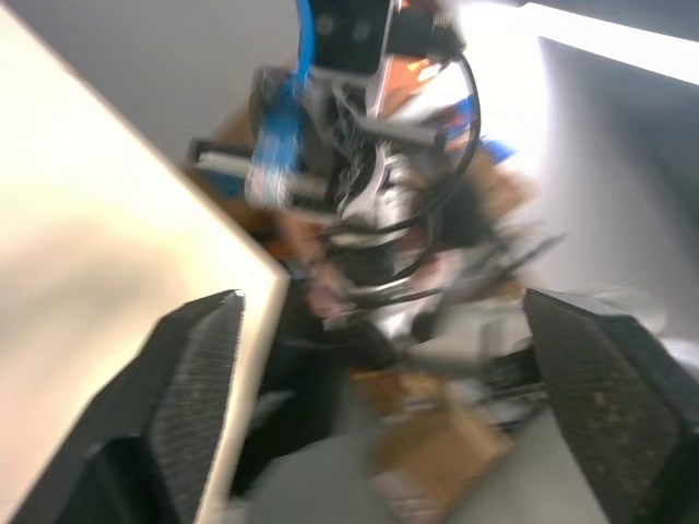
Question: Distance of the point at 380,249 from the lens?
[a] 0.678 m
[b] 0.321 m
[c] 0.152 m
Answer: b

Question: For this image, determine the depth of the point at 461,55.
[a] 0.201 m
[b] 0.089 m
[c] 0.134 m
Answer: a

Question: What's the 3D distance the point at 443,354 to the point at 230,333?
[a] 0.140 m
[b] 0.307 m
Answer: b

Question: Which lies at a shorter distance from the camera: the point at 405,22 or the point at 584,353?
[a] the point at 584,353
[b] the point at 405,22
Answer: a

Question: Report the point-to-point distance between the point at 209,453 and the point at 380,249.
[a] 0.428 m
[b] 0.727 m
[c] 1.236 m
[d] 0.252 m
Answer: d

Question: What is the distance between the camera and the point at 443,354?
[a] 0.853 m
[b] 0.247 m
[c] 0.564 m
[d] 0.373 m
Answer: d

